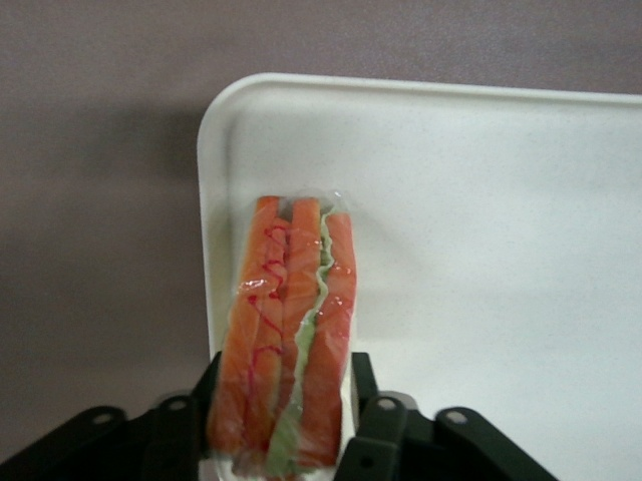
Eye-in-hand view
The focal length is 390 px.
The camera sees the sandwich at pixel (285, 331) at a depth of 13.3 cm.
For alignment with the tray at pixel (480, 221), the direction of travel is right.
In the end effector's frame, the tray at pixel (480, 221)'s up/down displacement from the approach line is 5.8 cm up.
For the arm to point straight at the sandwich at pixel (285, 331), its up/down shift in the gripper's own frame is 2.8 cm up.
